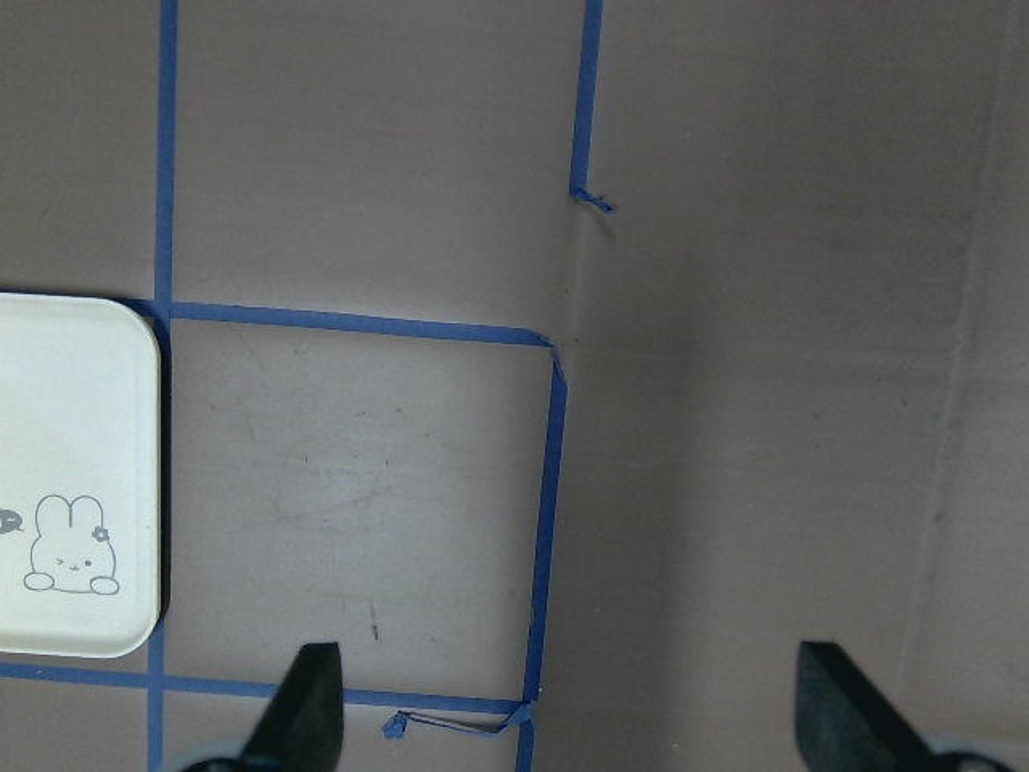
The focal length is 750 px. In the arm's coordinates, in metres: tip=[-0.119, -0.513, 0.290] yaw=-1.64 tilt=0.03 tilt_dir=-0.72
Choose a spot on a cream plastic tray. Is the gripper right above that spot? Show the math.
Cream plastic tray: at (81, 369)
Going straight down, the gripper lands at: (534, 439)
Gap right in the picture ≈ -0.272 m
Gap up in the picture ≈ 0.049 m
Picture right, in the arm's axes = (cos(yaw), sin(yaw)) = (cos(-1.64), sin(-1.64)) = (-0.069, -0.998)
Picture up, in the arm's axes = (-sin(yaw), cos(yaw)) = (0.998, -0.069)
Move = gap right · picture right + gap up · picture up = -0.272 · (-0.069, -0.998) + 0.049 · (0.998, -0.069) = (0.068, 0.268) m
New position = tip + move = (-0.119, -0.513) + (0.068, 0.268) = (-0.051, -0.245) m
Distance to move = √(0.068² + 0.268²) = 0.276 m
Lined up (within 0.02 m)? 0.276 ≥ 0.02, so no
